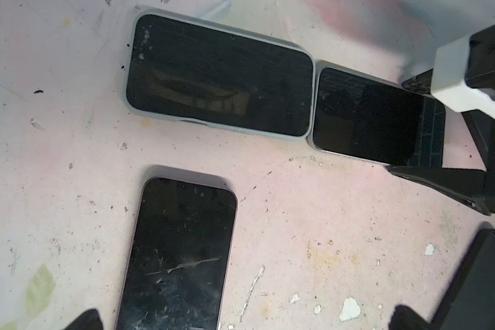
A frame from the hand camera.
**Question:** With x increasing rightward, is the step dx from the black case at 474,318 to the image centre positive?
**Answer:** no

**Question:** Panning which way, left or right, would be a mistake if you want the black case at 474,318 centred in the shot?
**Answer:** left

